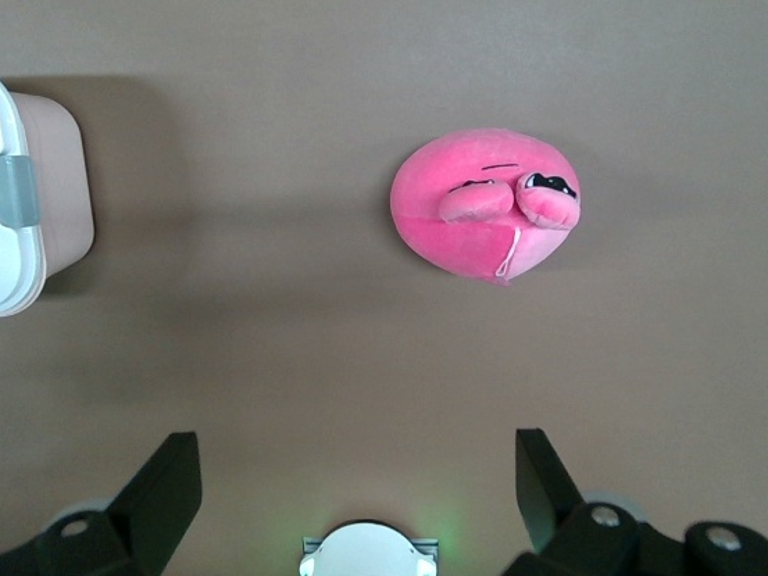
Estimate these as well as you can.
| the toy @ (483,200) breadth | 16 cm |
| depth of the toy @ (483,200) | 42 cm |
